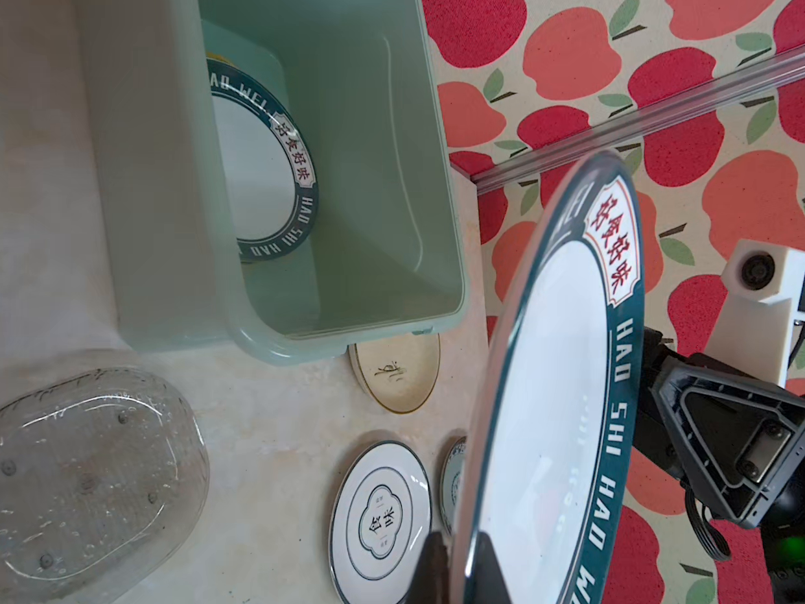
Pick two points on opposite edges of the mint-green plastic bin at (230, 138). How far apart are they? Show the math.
Real span: about 28.9 cm
Opposite edges: (96, 158), (436, 109)
Span in pixels = sqrt((436 - 96)^2 + (158 - 109)^2) = 344 px
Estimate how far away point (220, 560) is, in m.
0.38
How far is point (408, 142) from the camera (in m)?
0.45
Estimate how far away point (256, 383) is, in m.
0.43
